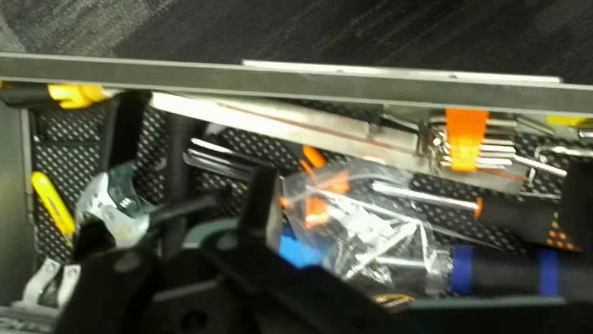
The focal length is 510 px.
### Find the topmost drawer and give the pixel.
<146, 74>

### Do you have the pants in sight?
Nope.

